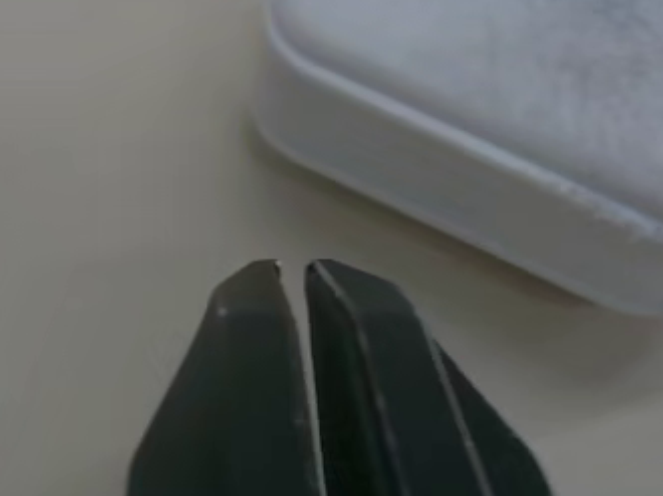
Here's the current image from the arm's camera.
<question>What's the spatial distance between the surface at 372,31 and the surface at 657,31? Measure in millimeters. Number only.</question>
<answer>41</answer>
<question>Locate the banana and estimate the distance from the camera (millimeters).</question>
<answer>banana not found</answer>
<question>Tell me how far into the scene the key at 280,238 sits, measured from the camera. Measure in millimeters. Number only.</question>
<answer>not visible</answer>
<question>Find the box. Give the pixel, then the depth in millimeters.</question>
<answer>589,65, 114 mm</answer>
